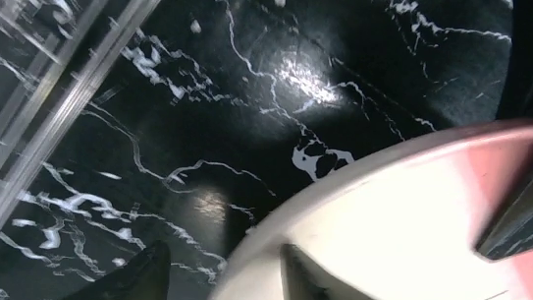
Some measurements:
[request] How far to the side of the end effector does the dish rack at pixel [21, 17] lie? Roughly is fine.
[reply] left: 12 cm
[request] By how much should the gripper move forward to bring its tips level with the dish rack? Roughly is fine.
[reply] approx. 14 cm
